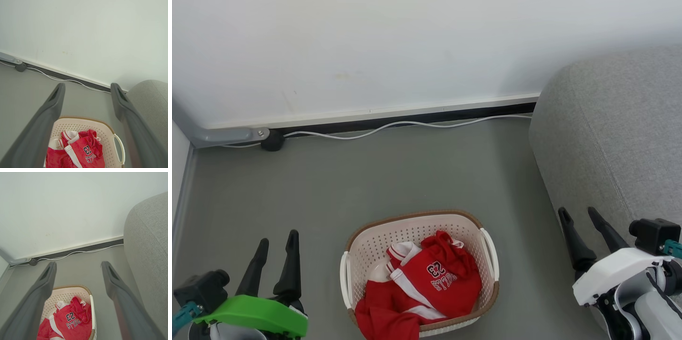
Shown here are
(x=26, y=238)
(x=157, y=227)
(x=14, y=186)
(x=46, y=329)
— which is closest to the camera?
(x=157, y=227)

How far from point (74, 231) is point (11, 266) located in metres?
0.57

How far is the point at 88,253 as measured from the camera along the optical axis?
0.74m

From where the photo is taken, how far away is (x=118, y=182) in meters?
0.50

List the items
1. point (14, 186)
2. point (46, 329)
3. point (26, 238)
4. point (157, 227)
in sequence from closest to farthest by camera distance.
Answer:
point (157, 227)
point (46, 329)
point (14, 186)
point (26, 238)

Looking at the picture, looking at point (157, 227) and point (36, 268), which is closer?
point (157, 227)

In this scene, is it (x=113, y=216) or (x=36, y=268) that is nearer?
(x=113, y=216)

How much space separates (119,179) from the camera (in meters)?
0.49

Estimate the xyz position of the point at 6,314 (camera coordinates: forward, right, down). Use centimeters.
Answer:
(58.3, -41.2, 31.4)

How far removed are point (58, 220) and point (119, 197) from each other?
31.8 centimetres

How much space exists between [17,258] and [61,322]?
62.3 centimetres

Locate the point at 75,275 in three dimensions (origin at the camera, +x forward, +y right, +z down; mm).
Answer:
(641, -49, 109)

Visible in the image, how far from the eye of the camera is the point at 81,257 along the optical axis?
0.73 meters

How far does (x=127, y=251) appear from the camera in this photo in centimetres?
45.9

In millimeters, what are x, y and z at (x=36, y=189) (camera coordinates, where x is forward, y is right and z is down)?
(509, -219, -306)

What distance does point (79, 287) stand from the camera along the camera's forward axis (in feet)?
1.41

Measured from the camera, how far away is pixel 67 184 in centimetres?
49.8

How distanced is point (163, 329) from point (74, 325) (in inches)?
10.54

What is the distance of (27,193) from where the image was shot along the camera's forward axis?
0.52 meters

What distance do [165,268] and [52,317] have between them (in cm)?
39.7

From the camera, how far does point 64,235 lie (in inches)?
26.88

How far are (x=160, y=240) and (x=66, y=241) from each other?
0.53 meters

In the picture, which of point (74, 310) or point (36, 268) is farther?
point (36, 268)
